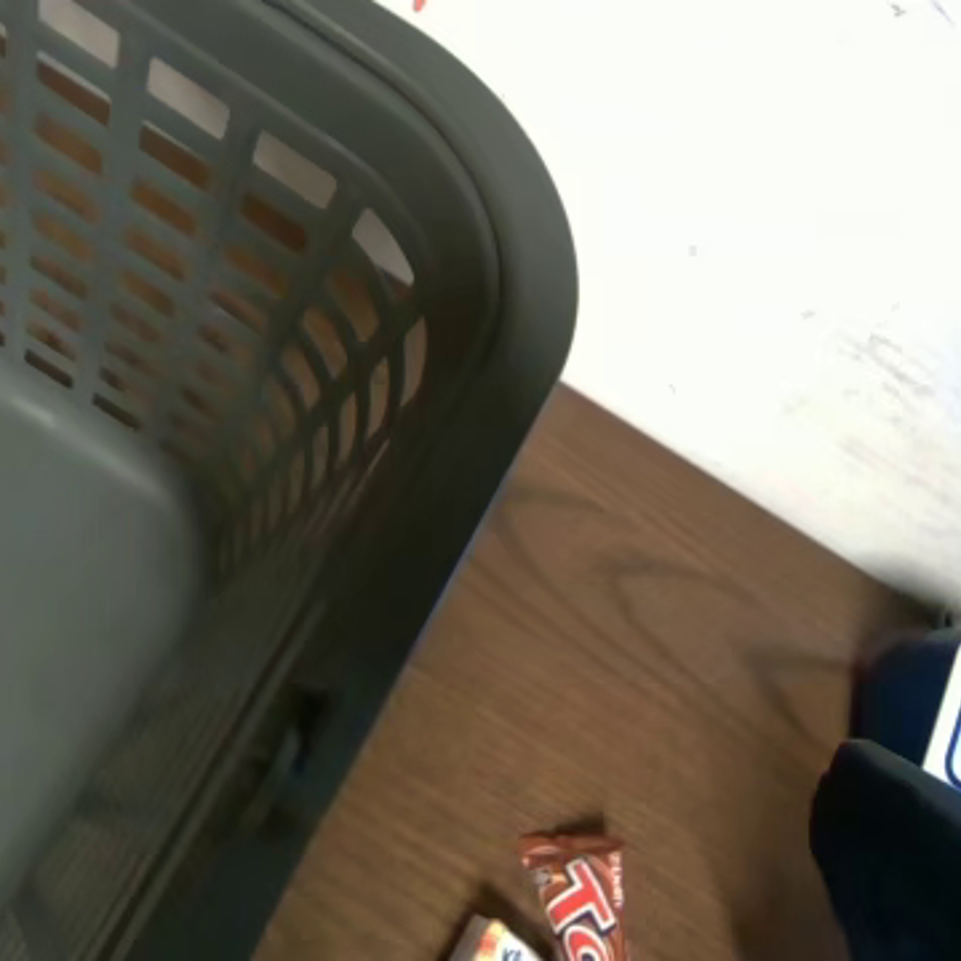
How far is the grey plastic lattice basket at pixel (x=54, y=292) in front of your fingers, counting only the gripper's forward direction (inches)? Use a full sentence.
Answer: Ignoring sideways offset, the grey plastic lattice basket at pixel (x=54, y=292) is ahead of the fingertips along the tool axis by 10.8 in.
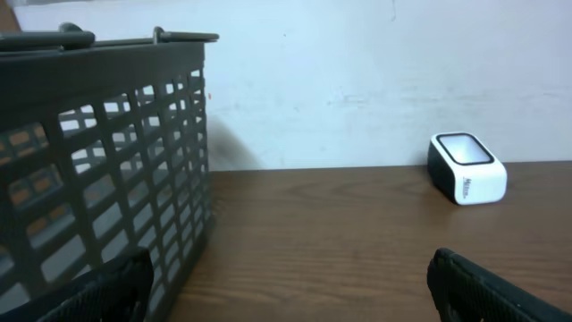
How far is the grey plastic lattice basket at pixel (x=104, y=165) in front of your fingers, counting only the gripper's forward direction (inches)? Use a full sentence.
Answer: Ignoring sideways offset, the grey plastic lattice basket at pixel (x=104, y=165) is ahead of the fingertips along the tool axis by 3.9 in.
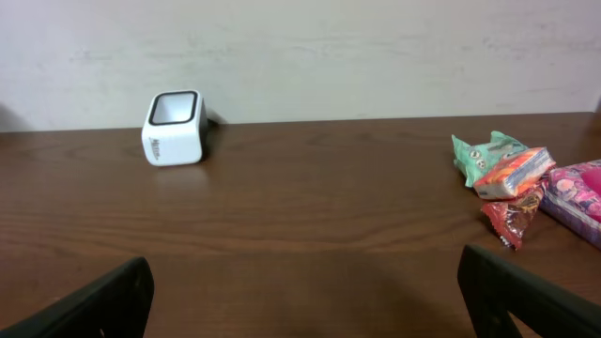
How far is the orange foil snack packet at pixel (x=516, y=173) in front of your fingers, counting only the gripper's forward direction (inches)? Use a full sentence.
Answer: Ignoring sideways offset, the orange foil snack packet at pixel (x=516, y=173) is ahead of the fingertips along the tool axis by 9.6 in.
